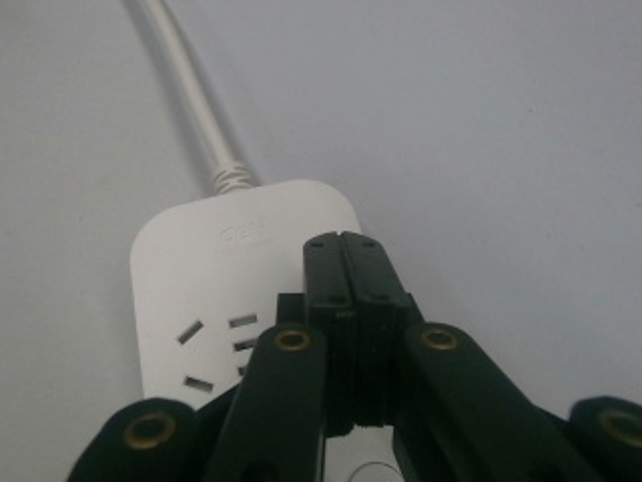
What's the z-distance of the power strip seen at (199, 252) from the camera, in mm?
About 124 millimetres

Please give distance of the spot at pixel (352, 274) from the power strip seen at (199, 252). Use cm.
About 5.9 centimetres

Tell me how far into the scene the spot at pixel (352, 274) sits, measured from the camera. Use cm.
About 8.2 centimetres

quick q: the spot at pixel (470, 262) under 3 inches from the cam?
No

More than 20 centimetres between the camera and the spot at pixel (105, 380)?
No

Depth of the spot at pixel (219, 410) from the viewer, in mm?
About 63 millimetres

